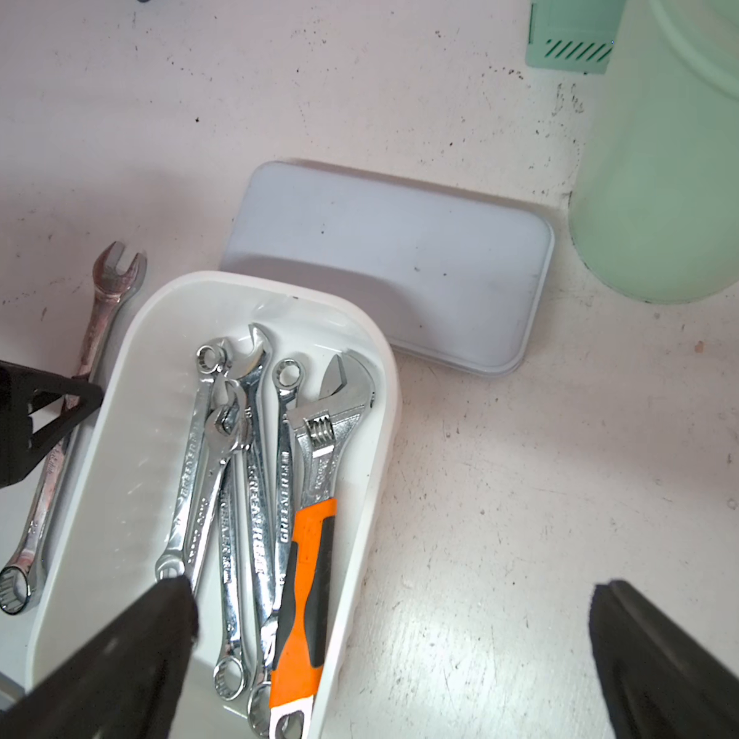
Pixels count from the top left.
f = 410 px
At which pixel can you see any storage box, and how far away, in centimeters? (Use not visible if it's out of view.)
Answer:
(137, 447), 26 cm
